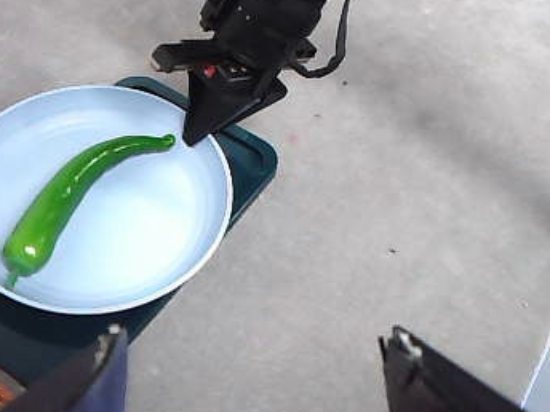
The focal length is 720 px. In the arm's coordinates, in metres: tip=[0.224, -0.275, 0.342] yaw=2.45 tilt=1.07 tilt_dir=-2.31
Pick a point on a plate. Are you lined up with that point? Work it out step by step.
Plate: at (136, 256)
Spot straight below the gripper: below the image
Error right in the image ~ -0.065 m
Error up in the image ~ 0.249 m
Image right, in the arm's axes = (cos(yaw), sin(yaw)) = (cos(2.45), sin(2.45)) = (-0.770, 0.638)
Image up, in the arm's axes = (-sin(yaw), cos(yaw)) = (-0.638, -0.770)
Move = error right * image right + error up * image up = -0.065 * (-0.770, 0.638) + 0.249 * (-0.638, -0.770) = (-0.109, -0.233) m
Target = tip + move = (0.224, -0.275) + (-0.109, -0.233) = (0.115, -0.508) m
Distance to move = sqrt((-0.109)**2 + (-0.233)**2) = 0.257 m
Lined up (within 0.02 m)? 0.257 >= 0.02, so no
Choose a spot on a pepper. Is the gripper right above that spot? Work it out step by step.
Pepper: at (72, 198)
Spot straight below the gripper: below the image
Error right in the image ~ -0.114 m
Error up in the image ~ 0.286 m
Image right, in the arm's axes = (cos(yaw), sin(yaw)) = (cos(2.45), sin(2.45)) = (-0.770, 0.638)
Image up, in the arm's axes = (-sin(yaw), cos(yaw)) = (-0.638, -0.770)
Move = error right * image right + error up * image up = -0.114 * (-0.770, 0.638) + 0.286 * (-0.638, -0.770) = (-0.095, -0.293) m
Target = tip + move = (0.224, -0.275) + (-0.095, -0.293) = (0.129, -0.568) m
Distance to move = sqrt((-0.095)**2 + (-0.293)**2) = 0.308 m
Lined up (within 0.02 m)? 0.308 >= 0.02, so no
